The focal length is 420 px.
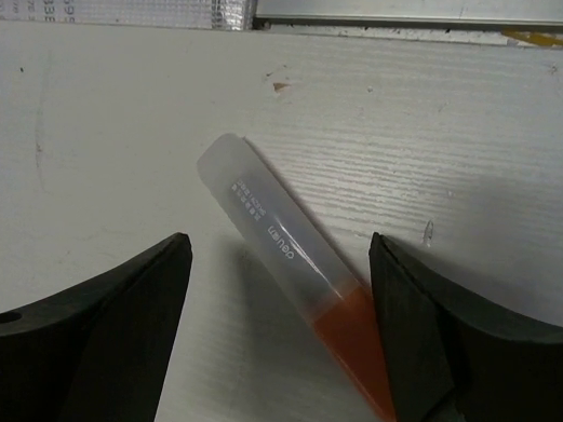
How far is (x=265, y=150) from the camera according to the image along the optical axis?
16.9 centimetres

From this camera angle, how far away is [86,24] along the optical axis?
207 mm

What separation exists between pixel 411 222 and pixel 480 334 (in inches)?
3.30

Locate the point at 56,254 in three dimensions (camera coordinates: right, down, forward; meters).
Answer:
(-0.109, 0.021, 0.209)

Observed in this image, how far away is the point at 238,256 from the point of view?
0.565ft

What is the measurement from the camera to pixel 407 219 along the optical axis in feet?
0.48

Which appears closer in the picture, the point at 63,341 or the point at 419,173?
the point at 63,341

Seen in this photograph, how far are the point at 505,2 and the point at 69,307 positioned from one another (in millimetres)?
175

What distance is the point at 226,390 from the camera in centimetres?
17.2

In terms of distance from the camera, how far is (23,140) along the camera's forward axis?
22.0 centimetres

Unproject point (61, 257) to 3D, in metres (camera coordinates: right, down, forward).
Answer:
(-0.106, 0.022, 0.208)

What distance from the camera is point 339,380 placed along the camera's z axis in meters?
0.15

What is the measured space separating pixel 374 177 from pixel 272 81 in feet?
0.19

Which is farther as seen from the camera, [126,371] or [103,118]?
[103,118]

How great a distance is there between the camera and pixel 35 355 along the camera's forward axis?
0.06 meters

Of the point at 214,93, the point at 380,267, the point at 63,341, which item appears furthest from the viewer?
the point at 214,93

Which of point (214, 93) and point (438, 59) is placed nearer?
point (438, 59)

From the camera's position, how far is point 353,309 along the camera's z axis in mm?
143

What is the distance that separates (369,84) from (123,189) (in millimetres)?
118

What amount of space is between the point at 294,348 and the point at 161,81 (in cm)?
12.8

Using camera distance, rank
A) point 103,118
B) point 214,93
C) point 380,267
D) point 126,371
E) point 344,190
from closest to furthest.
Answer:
point 126,371 < point 380,267 < point 344,190 < point 214,93 < point 103,118

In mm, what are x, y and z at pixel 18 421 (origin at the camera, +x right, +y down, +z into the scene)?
(-39, 32, 65)

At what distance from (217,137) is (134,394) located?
105 millimetres
